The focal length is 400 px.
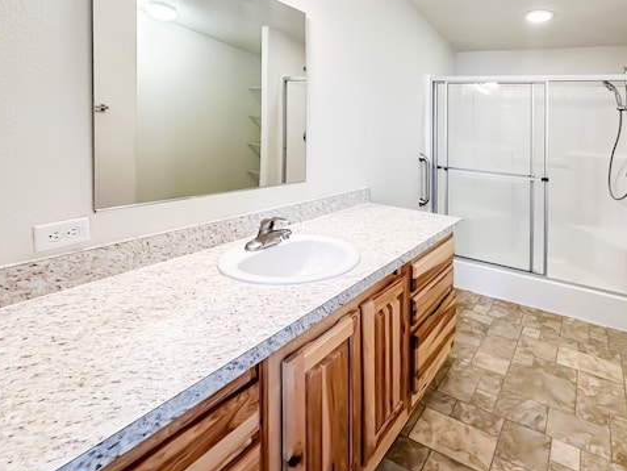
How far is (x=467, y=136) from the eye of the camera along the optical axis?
3689 mm

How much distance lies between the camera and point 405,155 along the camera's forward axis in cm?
308

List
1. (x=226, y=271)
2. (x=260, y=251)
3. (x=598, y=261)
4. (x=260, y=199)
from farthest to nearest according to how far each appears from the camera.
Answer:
1. (x=598, y=261)
2. (x=260, y=199)
3. (x=260, y=251)
4. (x=226, y=271)

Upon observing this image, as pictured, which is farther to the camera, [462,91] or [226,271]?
[462,91]

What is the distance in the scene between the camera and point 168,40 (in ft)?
4.52

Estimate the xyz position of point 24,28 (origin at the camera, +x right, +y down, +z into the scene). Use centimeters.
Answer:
(-67, -48, 102)

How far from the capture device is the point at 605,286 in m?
3.00

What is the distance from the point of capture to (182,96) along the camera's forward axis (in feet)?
4.72

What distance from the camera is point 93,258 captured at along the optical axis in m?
1.15

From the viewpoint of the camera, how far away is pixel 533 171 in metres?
3.41

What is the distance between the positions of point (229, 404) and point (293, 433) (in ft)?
0.85

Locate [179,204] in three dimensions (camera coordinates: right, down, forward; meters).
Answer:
(-0.45, -0.10, 1.40)

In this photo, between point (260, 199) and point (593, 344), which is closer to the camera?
point (260, 199)

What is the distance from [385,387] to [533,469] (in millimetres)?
742

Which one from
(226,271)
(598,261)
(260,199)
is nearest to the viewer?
(226,271)

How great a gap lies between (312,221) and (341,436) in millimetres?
1034

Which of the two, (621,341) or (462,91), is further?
(462,91)

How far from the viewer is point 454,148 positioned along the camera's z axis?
370 cm

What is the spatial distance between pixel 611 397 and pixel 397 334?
1.40 m

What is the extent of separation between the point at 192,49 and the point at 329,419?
51.0 inches

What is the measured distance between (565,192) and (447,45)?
1801 millimetres

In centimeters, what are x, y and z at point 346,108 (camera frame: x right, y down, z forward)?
(19, -69, 223)

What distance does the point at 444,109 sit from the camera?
11.8ft
